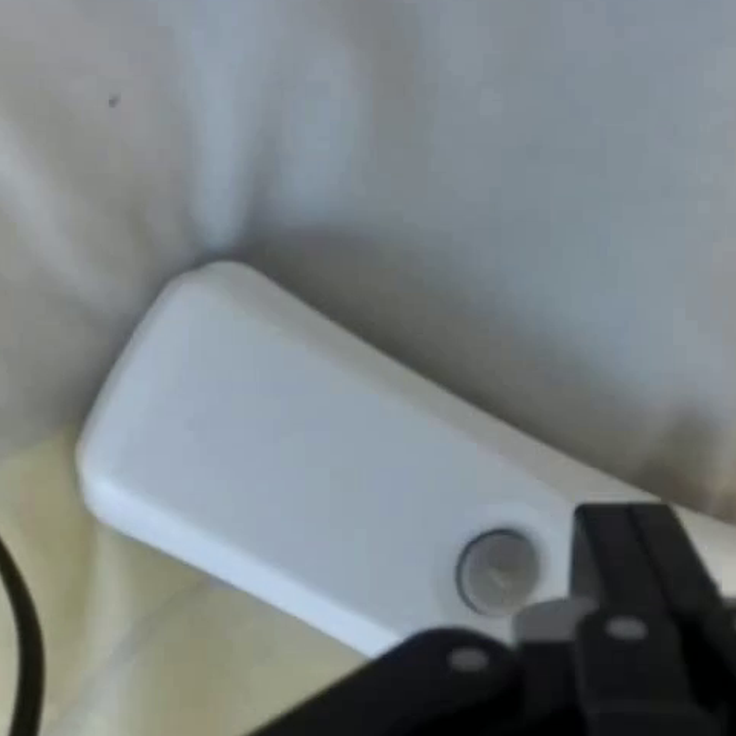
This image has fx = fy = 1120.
Operator: If the robot was trying to centre the round grey button @ (500, 572), did its aim overshoot to the right?
Robot: no
Operator: Reading this image like a line of English text, which would you reach first, the white remote or the round grey button @ (500, 572)?
Robot: the white remote
Operator: If you read the image row by row starting at the top edge, which of the white remote or the round grey button @ (500, 572) comes up first?
Robot: the white remote
